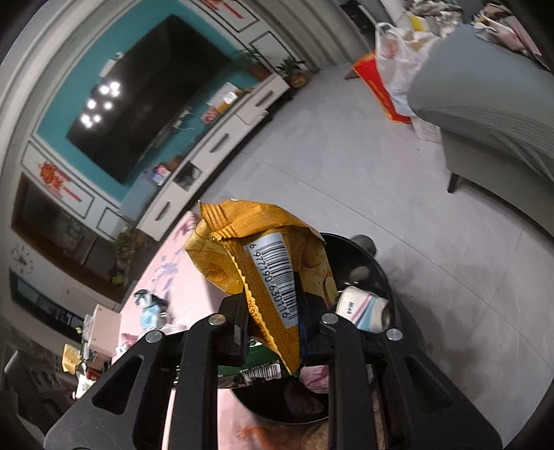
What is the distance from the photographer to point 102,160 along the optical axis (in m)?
1.550

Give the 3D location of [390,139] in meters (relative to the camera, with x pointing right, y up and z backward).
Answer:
(0.518, 0.383, -0.801)

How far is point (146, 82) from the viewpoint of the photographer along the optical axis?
4.651 feet

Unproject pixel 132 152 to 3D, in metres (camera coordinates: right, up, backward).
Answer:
(-1.401, 0.708, -1.675)

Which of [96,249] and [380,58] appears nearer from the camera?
[380,58]

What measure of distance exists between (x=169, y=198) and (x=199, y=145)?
1.869 ft

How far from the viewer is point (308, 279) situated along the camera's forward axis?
0.131 m

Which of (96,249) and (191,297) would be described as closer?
(191,297)

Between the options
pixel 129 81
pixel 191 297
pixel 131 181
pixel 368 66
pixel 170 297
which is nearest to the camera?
pixel 191 297

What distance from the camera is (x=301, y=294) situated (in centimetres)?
9.8

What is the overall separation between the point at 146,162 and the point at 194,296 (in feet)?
6.543

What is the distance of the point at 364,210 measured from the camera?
2.366ft

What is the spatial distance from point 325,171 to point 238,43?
6.174ft

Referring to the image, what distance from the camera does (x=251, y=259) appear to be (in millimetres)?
104

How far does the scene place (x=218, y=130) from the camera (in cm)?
173.9

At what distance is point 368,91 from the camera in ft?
3.677

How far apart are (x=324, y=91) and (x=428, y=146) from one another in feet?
4.141

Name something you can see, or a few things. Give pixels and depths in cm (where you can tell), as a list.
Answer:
- green wrapper [256,367]: 13.7 cm
- bin [381,273]
- yellow bag [277,242]: 10.9 cm
- grey sofa [484,104]
